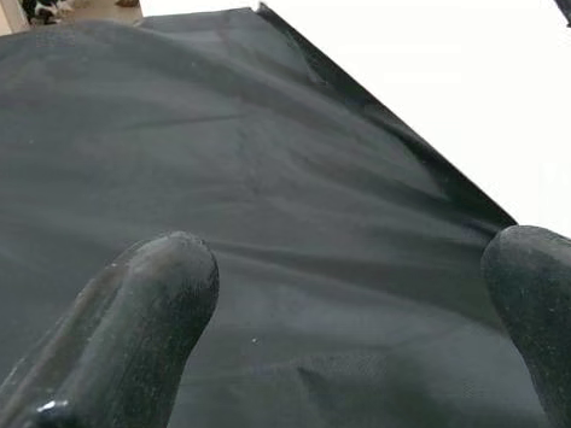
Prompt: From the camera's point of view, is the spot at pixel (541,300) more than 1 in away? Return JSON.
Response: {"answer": true}

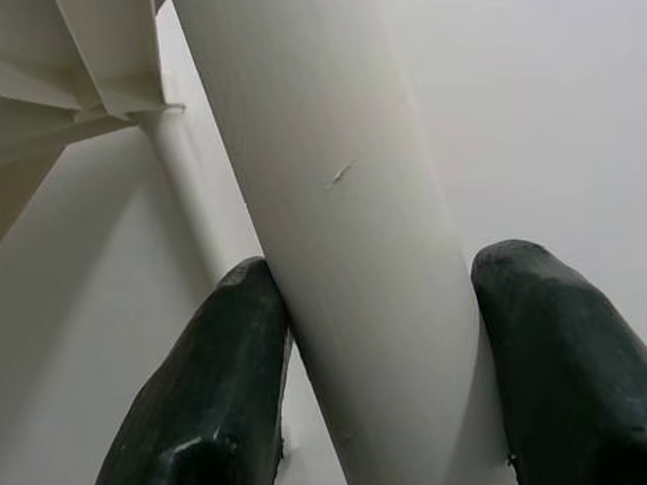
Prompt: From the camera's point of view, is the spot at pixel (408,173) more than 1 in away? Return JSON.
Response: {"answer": true}

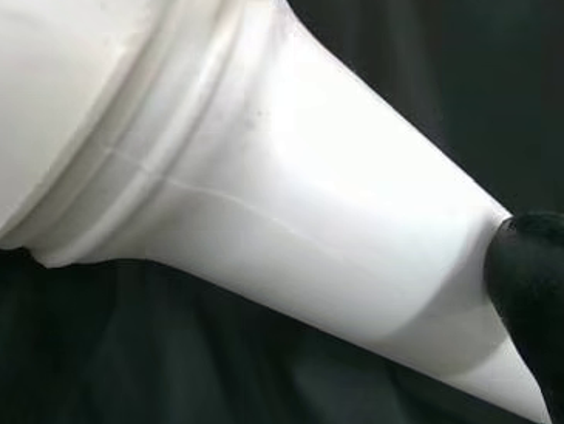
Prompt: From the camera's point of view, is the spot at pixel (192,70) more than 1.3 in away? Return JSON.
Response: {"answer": true}

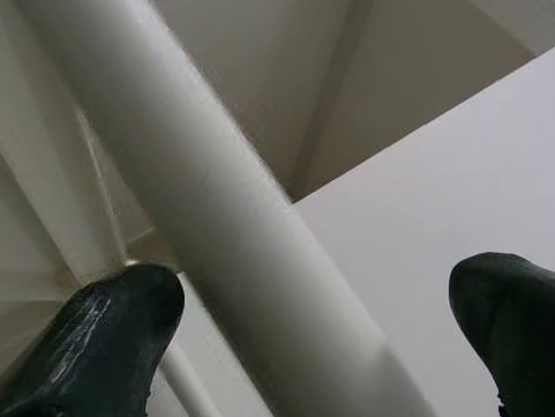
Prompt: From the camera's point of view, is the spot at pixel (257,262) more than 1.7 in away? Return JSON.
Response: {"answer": true}

